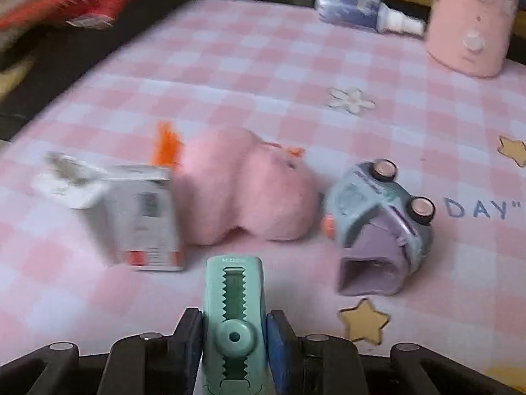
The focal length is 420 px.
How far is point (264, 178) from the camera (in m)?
0.202
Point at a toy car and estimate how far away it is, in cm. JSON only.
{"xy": [378, 235], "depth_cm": 18.3}
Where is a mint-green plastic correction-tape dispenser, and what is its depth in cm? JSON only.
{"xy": [234, 340], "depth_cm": 13.3}
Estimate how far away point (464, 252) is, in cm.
21.2
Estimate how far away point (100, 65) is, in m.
0.382
